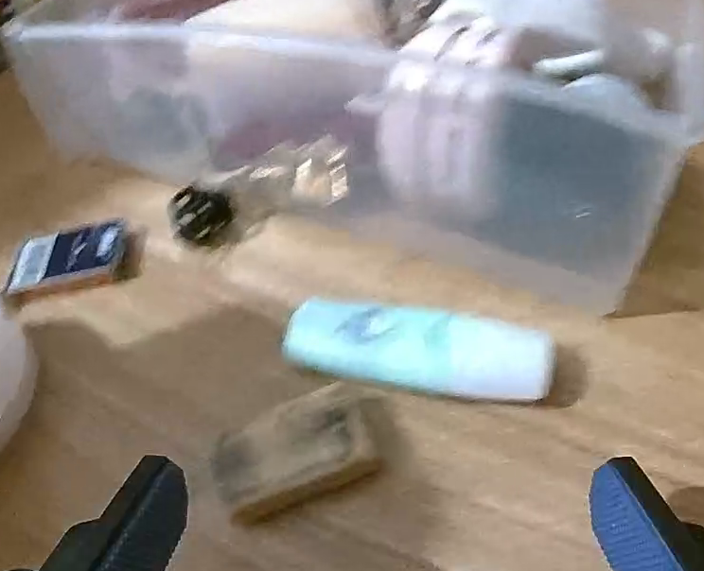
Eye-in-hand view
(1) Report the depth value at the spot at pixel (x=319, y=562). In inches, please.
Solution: The spot at pixel (x=319, y=562) sits about 5.0in away.
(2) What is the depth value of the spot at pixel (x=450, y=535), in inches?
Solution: I'd say 5.1in.
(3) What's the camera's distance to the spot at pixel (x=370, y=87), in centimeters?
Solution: It's roughly 14.6cm from the lens.
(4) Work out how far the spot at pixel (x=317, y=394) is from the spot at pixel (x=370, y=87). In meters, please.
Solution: The distance is about 0.081m.
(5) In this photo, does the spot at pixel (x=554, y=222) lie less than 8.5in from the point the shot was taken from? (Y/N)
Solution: Y
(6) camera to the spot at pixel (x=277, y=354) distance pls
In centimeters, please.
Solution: It's about 17.1cm away.
